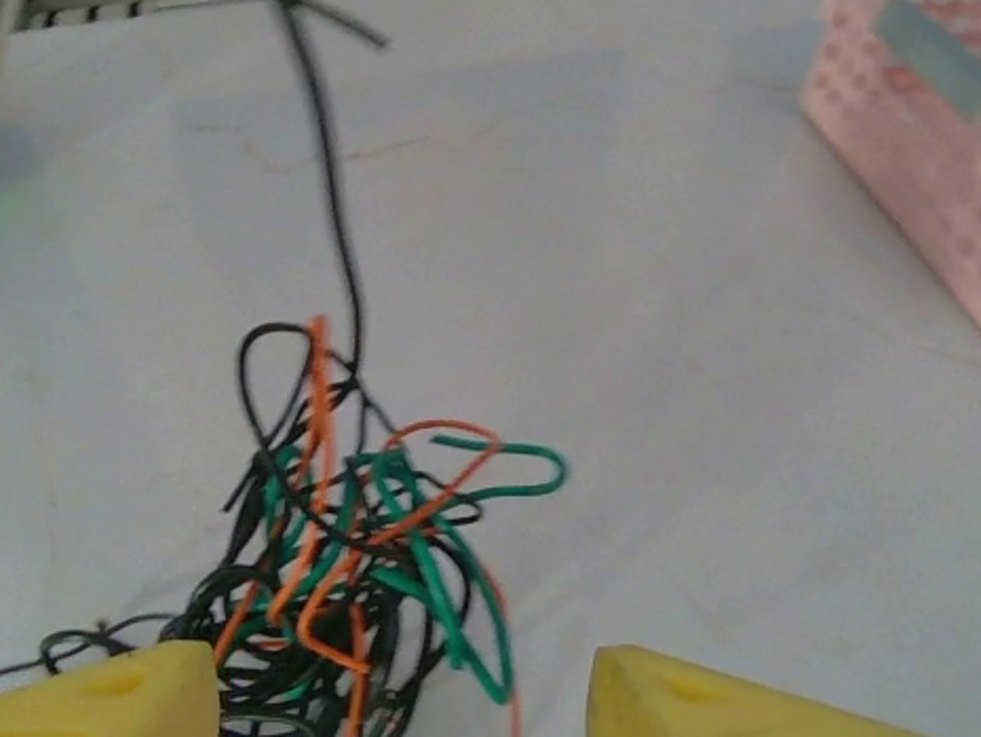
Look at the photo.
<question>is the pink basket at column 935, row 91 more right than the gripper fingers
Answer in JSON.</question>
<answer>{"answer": true}</answer>
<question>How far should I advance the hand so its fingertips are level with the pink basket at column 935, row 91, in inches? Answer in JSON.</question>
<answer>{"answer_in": 10.5}</answer>
